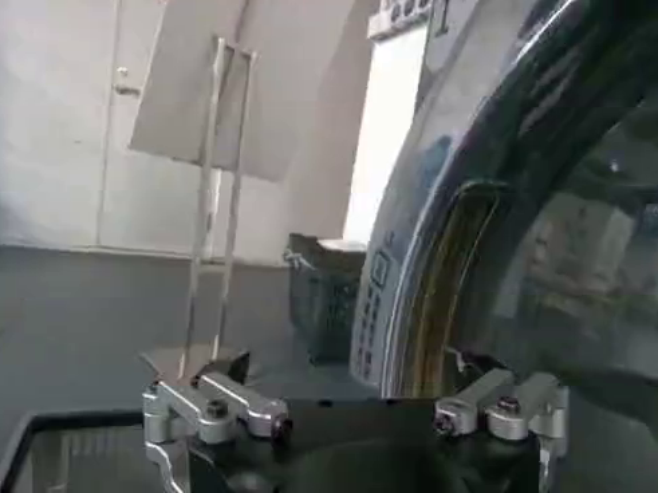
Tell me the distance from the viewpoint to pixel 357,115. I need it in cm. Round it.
293cm
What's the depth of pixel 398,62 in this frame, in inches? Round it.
68in
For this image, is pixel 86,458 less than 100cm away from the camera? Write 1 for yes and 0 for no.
1
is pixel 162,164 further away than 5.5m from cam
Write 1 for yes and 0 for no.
0
